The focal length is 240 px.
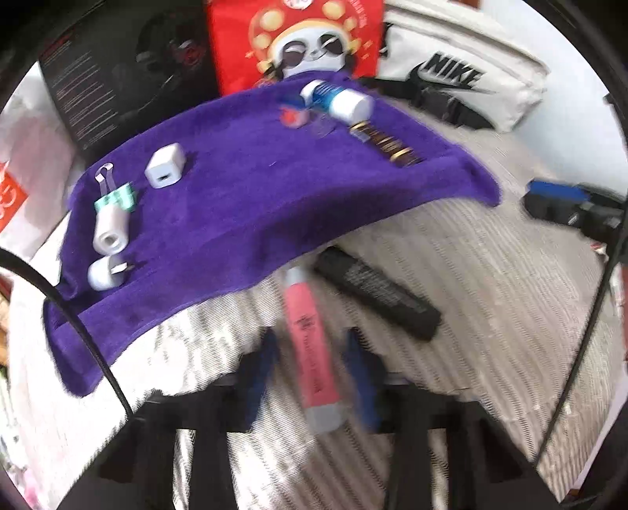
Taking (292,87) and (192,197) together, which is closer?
(192,197)

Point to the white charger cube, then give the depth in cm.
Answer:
(165,167), 16.6 cm

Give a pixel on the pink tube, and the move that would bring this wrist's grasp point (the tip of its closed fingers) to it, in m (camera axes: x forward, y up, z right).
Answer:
[311, 345], offset (-0.015, -0.002, 0.001)

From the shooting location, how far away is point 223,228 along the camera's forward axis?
15.5 cm

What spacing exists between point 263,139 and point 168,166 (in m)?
0.093

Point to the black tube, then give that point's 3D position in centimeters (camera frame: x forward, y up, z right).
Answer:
(376, 294), at (12.5, -1.2, 3.6)

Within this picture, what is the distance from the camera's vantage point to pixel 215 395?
0.219 ft

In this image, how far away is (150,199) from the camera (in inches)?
6.89

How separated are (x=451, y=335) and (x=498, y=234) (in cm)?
10.8

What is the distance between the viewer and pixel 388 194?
140mm

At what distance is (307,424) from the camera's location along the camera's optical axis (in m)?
0.104

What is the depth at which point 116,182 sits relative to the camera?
0.609 feet

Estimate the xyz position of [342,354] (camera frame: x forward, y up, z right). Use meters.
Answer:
(0.121, -0.044, 0.017)

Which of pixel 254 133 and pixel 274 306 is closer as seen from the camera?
pixel 274 306

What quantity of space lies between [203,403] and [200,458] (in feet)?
0.072

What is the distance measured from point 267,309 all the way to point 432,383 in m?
0.102

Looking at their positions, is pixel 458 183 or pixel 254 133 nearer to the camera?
pixel 458 183

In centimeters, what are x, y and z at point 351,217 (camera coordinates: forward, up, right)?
(14.3, 3.3, 2.5)

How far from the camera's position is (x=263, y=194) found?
16.9 cm

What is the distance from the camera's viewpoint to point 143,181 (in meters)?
0.188
